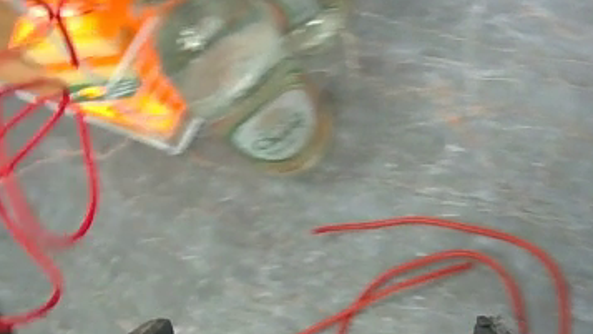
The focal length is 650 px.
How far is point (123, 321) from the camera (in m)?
0.433
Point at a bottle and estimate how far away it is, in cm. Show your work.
Location: (216, 44)
Endpoints: (186, 110), (261, 2)
Size in pixels = sqrt((261 - 186)^2 + (110 - 2)^2) = 131 px
Real size: about 6.9 cm
Depth = focal length * real size / size in pixels = 650 * 6.9 / 131 = 34.2 cm
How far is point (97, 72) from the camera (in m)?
0.414
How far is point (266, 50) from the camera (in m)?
0.335
